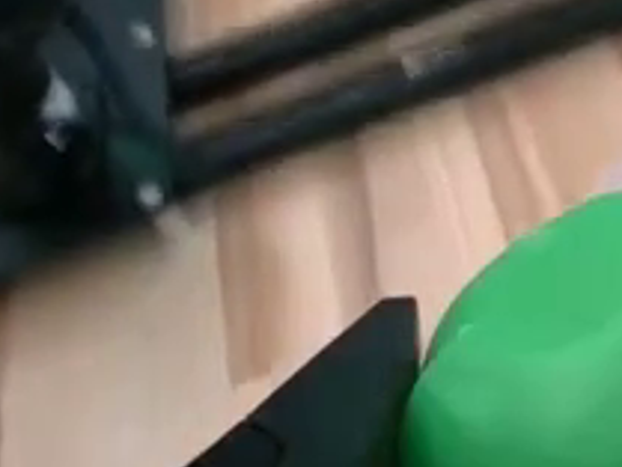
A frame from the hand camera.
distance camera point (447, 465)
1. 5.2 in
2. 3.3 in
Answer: 2
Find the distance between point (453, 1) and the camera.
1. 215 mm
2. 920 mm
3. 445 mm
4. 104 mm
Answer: 3
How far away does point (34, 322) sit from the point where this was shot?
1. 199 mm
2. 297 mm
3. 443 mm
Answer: 3
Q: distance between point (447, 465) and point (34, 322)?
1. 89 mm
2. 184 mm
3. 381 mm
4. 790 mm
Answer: 3
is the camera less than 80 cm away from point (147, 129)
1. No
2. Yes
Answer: 2
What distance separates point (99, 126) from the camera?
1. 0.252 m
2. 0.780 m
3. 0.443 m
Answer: 3
